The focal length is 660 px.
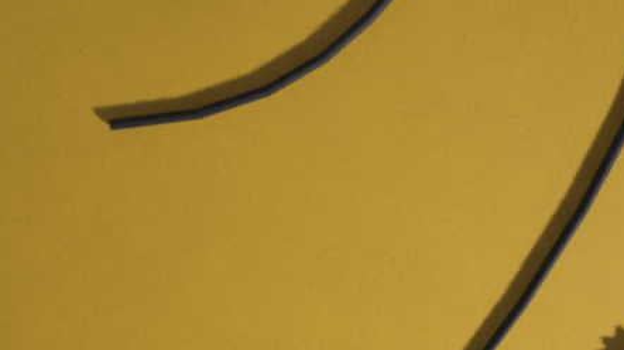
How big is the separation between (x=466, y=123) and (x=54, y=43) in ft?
0.710

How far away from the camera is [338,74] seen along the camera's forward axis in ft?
1.117

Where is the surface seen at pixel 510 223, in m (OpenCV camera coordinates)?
(0.108, 0.027, 0.363)

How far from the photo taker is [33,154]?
36.1cm

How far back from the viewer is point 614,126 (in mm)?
343

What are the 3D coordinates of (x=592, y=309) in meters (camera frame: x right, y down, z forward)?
(0.160, 0.077, 0.378)

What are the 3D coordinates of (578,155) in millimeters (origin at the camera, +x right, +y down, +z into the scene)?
(139, -10, 349)

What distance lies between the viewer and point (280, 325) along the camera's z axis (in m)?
0.389

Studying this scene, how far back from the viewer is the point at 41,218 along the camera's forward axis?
373 millimetres

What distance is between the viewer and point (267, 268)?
37.8 cm

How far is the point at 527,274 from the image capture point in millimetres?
372

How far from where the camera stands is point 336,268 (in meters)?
0.376

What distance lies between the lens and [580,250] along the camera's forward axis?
0.366 meters
